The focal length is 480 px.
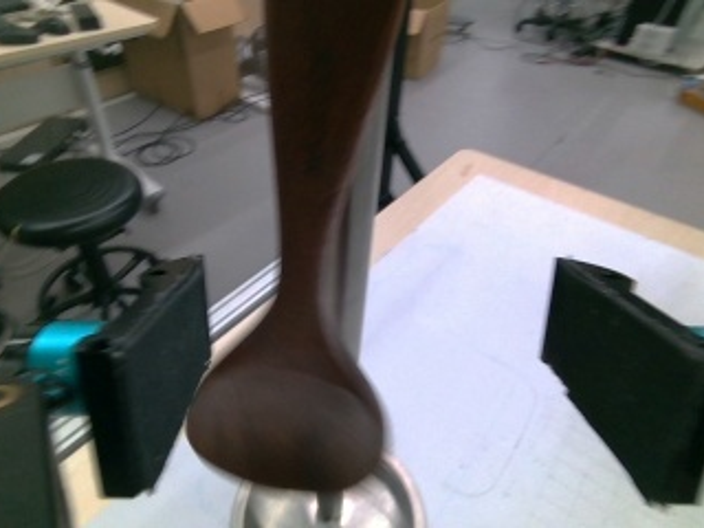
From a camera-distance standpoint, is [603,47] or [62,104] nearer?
[62,104]

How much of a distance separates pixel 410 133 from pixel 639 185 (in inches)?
39.91

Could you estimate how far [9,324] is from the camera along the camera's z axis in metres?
1.274

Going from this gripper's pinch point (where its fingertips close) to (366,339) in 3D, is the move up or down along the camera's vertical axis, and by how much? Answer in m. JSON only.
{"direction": "down", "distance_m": 0.073}

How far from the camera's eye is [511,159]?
216.9 cm

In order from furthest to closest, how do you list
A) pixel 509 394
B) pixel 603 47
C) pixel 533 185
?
pixel 603 47, pixel 533 185, pixel 509 394

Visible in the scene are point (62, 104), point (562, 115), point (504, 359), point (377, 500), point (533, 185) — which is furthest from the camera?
point (562, 115)

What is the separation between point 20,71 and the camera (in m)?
1.493

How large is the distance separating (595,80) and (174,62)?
245.5cm

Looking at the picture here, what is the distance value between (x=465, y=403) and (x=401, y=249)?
23.0cm

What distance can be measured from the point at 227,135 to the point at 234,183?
1.379 ft

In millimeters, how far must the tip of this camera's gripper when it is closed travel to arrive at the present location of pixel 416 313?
435

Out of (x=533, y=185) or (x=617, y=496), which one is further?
(x=533, y=185)

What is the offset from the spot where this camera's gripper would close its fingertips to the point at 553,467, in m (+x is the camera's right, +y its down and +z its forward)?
(0.167, 0.167, 0.300)

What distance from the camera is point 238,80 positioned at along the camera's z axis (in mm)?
2376

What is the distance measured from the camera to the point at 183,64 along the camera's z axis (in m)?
2.116

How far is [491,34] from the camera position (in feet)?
11.883

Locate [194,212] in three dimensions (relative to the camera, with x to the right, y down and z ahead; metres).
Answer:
(-0.575, -0.188, 1.713)

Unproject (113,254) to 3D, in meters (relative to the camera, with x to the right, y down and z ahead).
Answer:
(-0.717, -0.030, 1.395)

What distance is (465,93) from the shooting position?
8.974ft

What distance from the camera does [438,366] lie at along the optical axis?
1.598 feet

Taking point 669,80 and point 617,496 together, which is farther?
point 669,80

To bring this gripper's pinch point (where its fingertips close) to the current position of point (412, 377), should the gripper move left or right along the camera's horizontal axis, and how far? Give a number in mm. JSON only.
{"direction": "right", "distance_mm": 55}

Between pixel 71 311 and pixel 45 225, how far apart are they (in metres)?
0.384

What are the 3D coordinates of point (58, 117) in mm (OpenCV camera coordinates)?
(-1389, -691, 2178)

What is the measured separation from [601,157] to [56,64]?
2.255 metres

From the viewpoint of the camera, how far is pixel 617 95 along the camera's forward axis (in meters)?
2.812
